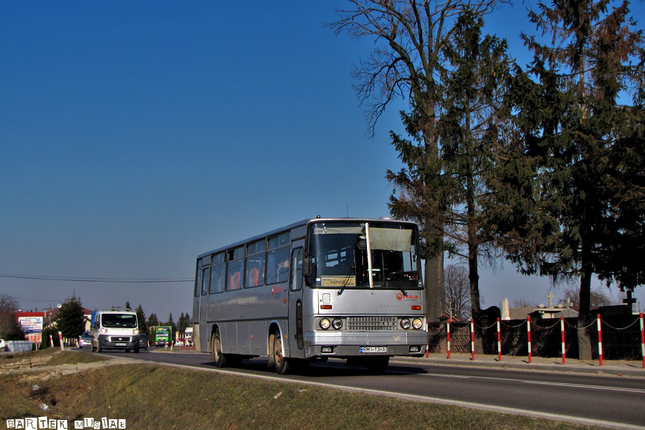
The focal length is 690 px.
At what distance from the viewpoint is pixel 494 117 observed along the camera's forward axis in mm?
26422

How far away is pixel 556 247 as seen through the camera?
2198cm

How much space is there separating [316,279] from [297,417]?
477 cm

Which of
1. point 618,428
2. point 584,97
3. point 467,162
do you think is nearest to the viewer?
point 618,428

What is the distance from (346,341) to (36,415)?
7844 millimetres

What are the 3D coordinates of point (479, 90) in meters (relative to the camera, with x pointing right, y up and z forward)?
(6.19, 4.89, 27.28)

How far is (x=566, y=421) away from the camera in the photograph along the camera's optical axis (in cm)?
689

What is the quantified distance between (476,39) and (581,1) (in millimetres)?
5314

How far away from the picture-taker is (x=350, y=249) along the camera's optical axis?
14.2 metres

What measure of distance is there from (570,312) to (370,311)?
69885 mm

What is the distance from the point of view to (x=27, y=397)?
20094 mm

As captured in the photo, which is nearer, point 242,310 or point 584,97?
point 242,310

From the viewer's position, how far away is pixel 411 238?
1470 cm

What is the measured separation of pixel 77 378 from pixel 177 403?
897 cm

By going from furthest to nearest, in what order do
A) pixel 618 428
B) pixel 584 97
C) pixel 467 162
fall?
pixel 467 162 > pixel 584 97 > pixel 618 428

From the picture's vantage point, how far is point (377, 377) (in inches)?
566

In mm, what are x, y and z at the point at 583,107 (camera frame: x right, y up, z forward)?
(8413, 3483, 22406)

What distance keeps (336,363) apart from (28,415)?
9.35m

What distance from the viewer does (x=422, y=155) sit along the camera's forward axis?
28.3m

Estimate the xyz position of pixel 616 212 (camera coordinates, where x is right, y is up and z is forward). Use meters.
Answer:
(8.94, 0.08, 21.09)

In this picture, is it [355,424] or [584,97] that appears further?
[584,97]

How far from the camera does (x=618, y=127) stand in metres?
20.6

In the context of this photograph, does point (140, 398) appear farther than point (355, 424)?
Yes
